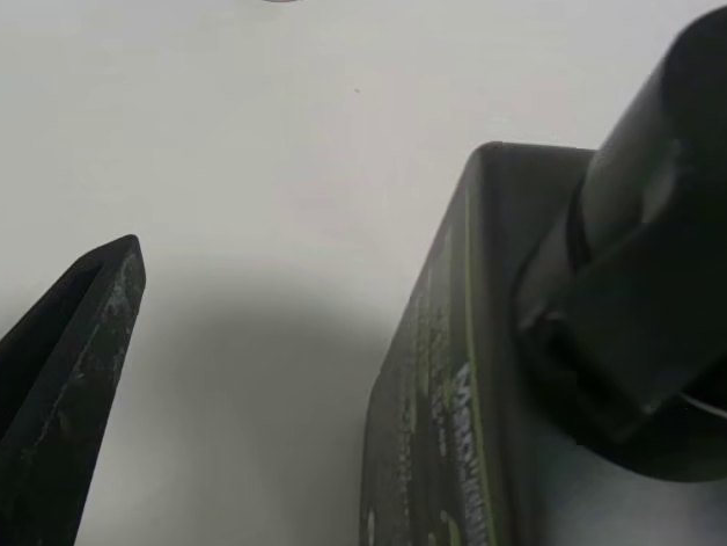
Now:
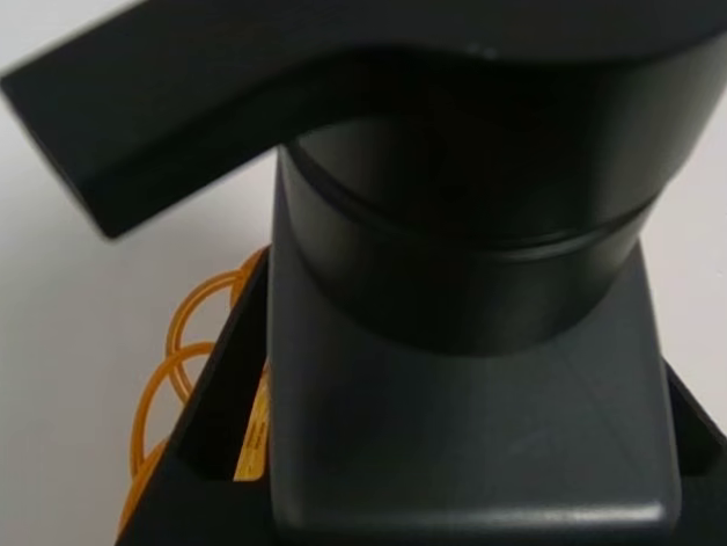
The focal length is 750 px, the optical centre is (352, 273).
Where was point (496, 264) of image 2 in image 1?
on the gripper
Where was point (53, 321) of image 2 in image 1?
out of view
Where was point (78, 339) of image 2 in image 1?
out of view
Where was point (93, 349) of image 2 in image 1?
out of view
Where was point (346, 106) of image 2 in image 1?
on the gripper
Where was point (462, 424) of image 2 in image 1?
moved
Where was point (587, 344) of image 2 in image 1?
on the gripper
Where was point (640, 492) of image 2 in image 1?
on the gripper
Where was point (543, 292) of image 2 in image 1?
on the gripper
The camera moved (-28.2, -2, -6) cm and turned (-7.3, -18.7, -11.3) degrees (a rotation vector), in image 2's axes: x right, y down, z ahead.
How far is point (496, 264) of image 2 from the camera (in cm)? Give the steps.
In image 1: it moves with the camera, so can't triangulate
Depth by eye ≈ 6.1 cm
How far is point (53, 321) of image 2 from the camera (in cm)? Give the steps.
In image 1: out of view, so can't triangulate
Depth by eye ≈ 28.3 cm
